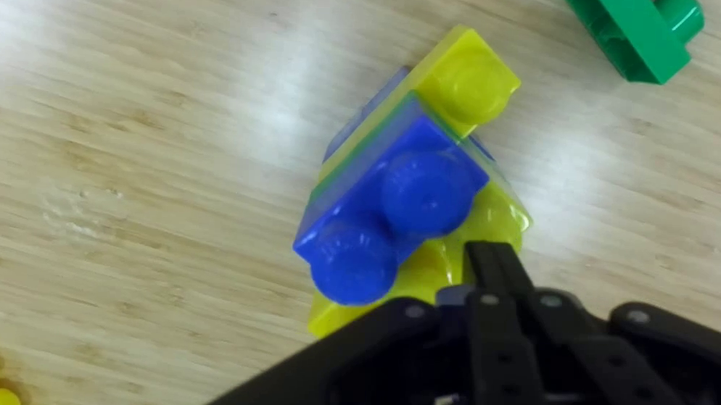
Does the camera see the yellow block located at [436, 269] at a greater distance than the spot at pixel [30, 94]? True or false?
False
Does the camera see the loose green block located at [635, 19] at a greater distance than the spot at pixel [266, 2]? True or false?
False
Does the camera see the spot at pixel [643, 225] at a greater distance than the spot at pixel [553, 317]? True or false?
True
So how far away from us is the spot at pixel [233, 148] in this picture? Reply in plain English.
Somewhere near 30.1 cm.
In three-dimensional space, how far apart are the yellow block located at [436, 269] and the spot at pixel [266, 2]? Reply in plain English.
Just about 16.6 cm.
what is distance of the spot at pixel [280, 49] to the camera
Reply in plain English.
I'd say 27.9 cm.
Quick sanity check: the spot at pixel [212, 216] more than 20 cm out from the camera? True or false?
True
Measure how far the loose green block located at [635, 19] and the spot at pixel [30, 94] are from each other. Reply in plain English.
roughly 30.4 cm
